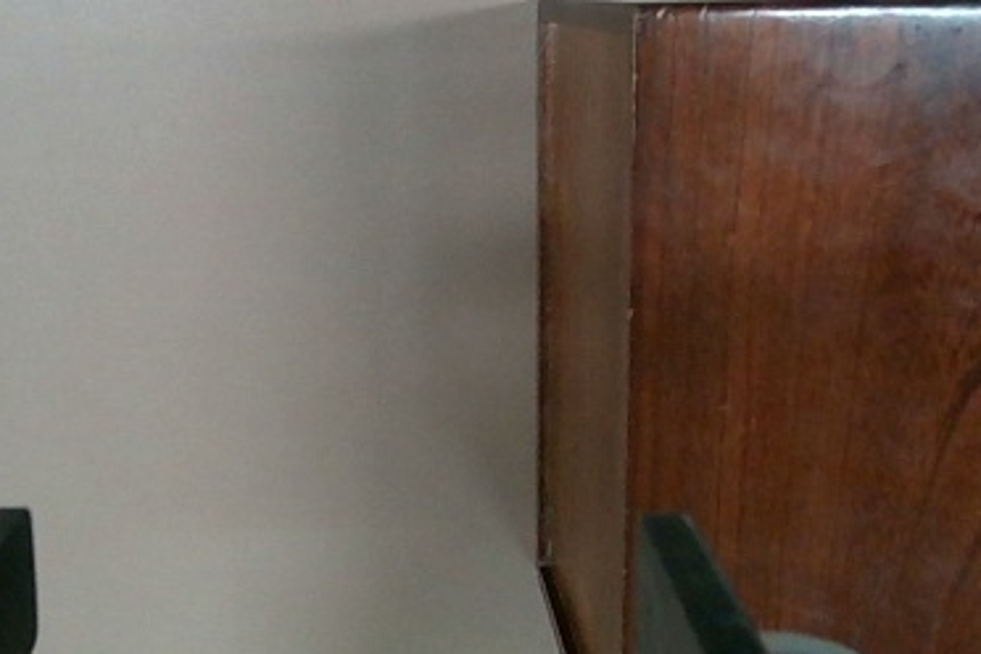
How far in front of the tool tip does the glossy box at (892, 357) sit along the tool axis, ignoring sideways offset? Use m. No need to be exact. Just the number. 0.22
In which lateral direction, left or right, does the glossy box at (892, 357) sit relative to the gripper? right
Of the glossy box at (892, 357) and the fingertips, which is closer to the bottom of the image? the fingertips
